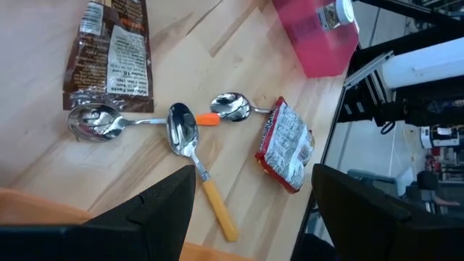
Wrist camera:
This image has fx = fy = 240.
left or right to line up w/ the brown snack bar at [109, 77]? left
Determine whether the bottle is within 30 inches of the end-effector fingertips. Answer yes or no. yes
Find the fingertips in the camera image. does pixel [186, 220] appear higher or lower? lower
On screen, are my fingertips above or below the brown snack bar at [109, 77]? below
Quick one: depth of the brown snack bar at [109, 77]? 8.5 inches
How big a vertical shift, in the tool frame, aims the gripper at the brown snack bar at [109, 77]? 1.2 inches up
